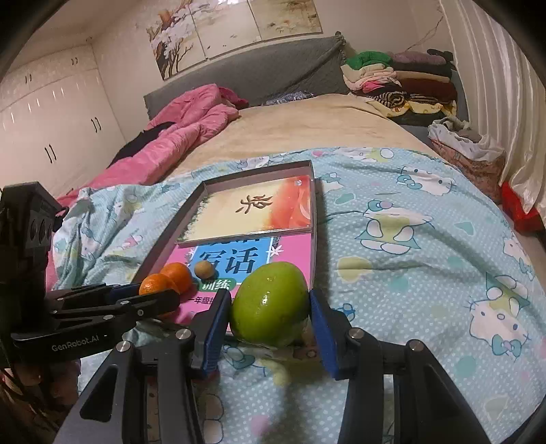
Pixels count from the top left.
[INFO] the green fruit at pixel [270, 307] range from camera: 98 millimeters
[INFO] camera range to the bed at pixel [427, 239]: 179 millimeters
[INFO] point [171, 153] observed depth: 683 millimeters
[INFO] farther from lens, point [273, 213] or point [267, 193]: Point [267, 193]
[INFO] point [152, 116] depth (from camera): 1780 millimeters
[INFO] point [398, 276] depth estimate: 178 millimeters
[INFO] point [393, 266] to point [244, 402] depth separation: 46 millimeters
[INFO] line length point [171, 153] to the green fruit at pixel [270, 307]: 781 millimeters
